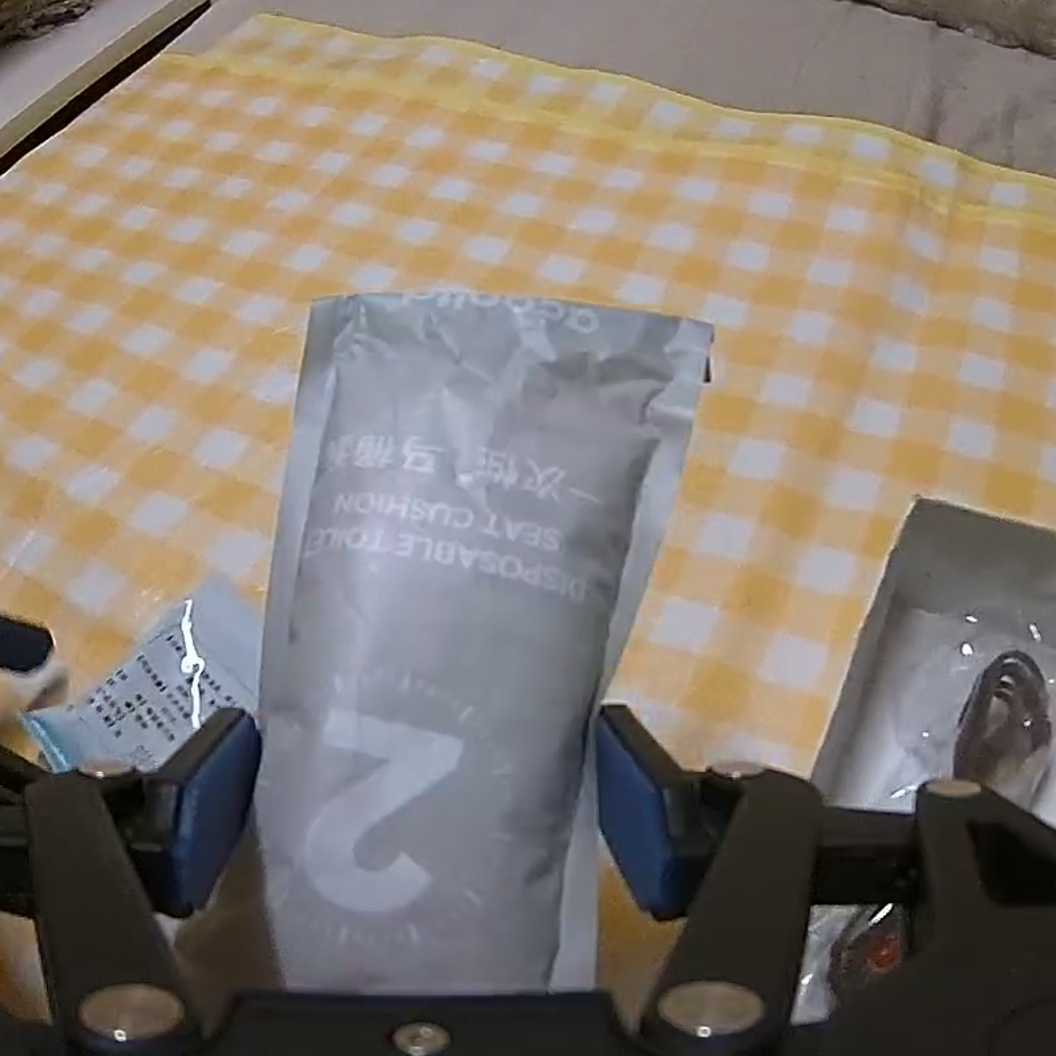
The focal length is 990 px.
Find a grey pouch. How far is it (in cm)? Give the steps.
Location: (485, 456)
Edges: (264, 618), (611, 670)
Size in the image = sqrt((611 - 264)^2 + (670 - 618)^2) = 351 px
Real size ≈ 5.1 cm
Depth = focal length * real size / size in the image = 990 * 5.1 / 351 = 14.4 cm
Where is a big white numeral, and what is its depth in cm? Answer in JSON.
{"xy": [419, 756], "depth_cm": 13.2}
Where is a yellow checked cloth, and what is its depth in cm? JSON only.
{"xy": [49, 403], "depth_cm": 42.6}
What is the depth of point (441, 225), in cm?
47.8
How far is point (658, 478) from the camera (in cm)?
13.9
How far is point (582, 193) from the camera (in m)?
0.478
